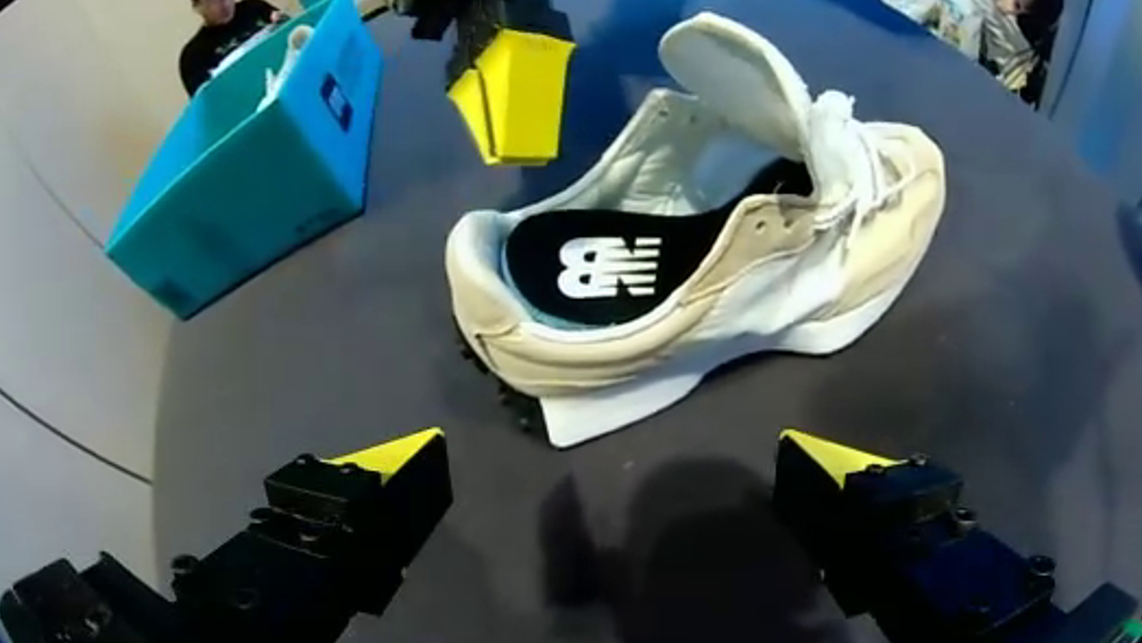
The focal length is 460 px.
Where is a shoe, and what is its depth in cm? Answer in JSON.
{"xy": [752, 219], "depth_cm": 15.0}
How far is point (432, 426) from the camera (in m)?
0.25
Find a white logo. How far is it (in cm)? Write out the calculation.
Location: (602, 264)
Endpoints: (565, 268), (657, 268)
Size in pixels = 657 − 565 = 92 px
Real size ≈ 3.9 cm
Depth = focal length × real size ÷ size in pixels = 460 × 3.9 ÷ 92 = 19.5 cm
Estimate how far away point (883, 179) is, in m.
0.20
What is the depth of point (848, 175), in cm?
18.2
